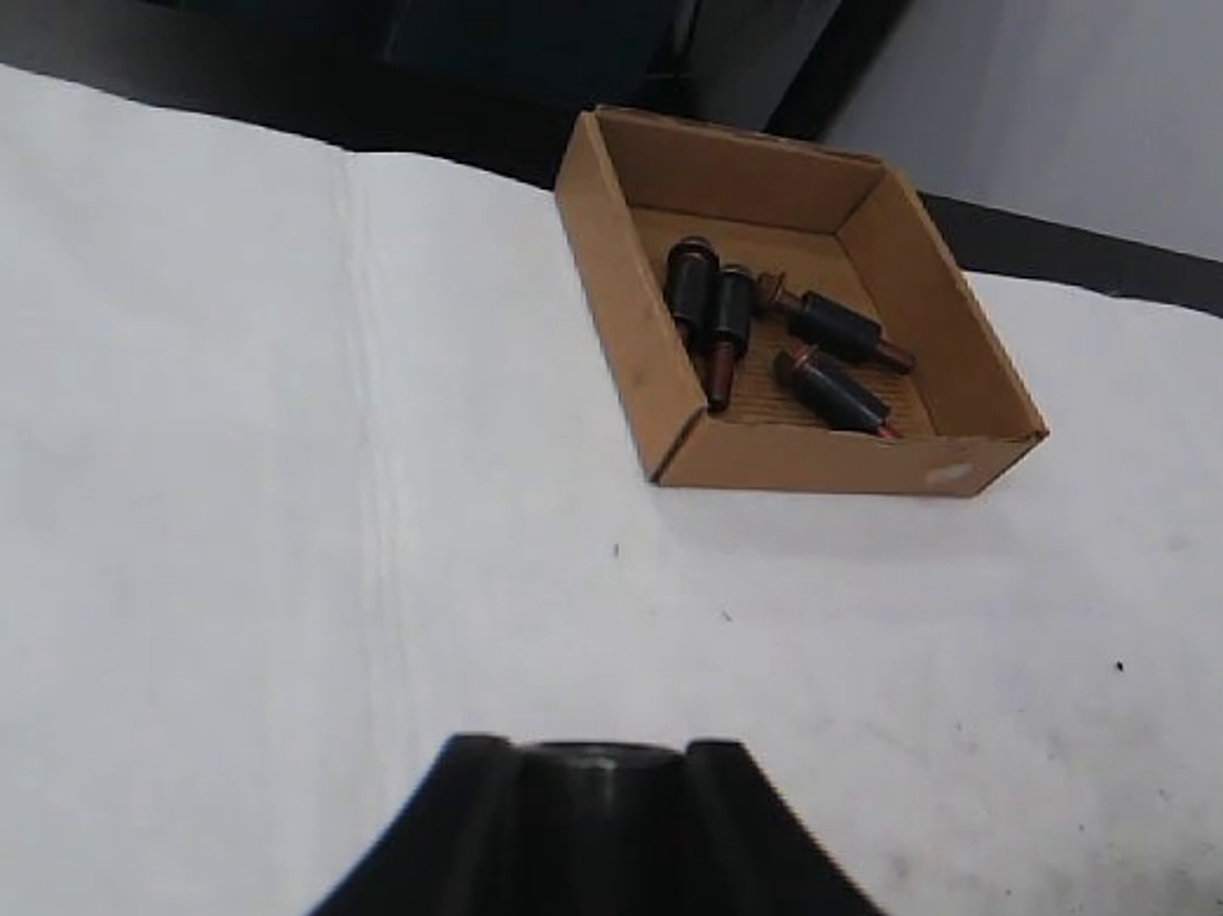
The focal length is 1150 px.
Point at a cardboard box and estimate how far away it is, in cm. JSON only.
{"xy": [816, 458], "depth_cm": 40.2}
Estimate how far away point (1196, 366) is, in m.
0.59
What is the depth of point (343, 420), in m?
0.36
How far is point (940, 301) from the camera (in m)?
0.48
